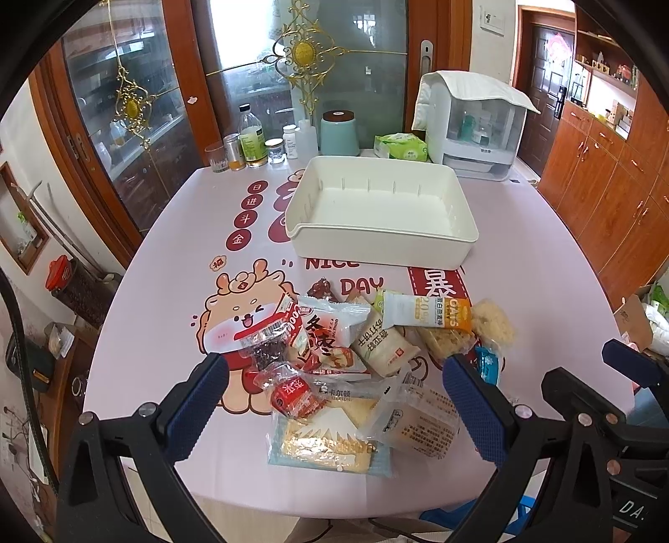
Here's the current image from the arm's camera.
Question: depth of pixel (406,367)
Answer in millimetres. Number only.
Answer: 293

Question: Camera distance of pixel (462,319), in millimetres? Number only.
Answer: 307

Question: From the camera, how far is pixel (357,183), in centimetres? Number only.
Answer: 56.4

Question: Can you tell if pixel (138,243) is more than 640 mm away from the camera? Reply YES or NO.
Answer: YES

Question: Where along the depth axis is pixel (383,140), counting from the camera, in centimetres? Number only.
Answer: 62.5

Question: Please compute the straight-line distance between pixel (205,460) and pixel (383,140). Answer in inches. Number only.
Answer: 31.5

